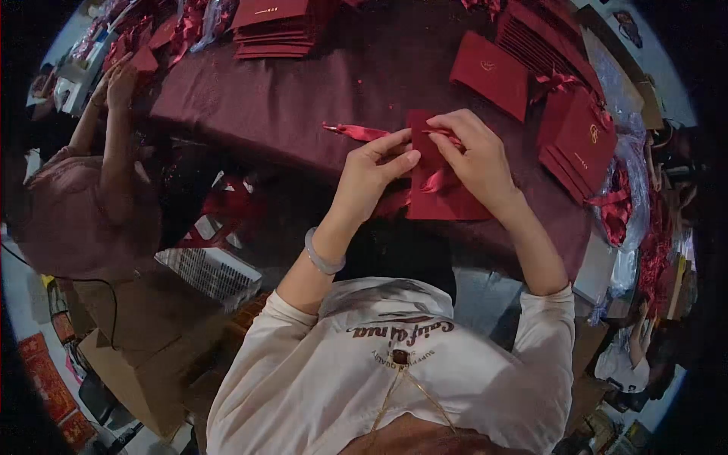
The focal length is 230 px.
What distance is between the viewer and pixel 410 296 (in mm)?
442

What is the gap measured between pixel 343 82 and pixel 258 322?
372mm

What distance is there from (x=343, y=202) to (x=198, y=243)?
1.03 metres

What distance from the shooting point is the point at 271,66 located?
296 millimetres

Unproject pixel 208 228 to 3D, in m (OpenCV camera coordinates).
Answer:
(-0.850, -0.020, 1.137)

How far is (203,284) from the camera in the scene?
1144 millimetres

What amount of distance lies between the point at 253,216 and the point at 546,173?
114.1 cm

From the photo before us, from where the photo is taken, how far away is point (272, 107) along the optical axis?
12.08 inches

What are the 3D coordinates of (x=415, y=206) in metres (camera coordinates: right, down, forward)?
(0.074, -0.032, 0.287)

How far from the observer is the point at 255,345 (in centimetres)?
22.9

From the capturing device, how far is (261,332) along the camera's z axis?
0.891 ft

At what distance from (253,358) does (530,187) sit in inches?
17.92

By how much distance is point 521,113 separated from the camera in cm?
27.7

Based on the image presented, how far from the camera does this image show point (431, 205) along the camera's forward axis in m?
0.29

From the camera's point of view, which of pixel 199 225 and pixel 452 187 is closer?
pixel 452 187

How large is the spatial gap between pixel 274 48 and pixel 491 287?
69.7 cm

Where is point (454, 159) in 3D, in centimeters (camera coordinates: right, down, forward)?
(10.9, -8.1, 23.5)

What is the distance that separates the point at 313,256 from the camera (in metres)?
0.28

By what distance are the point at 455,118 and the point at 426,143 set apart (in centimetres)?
5.3
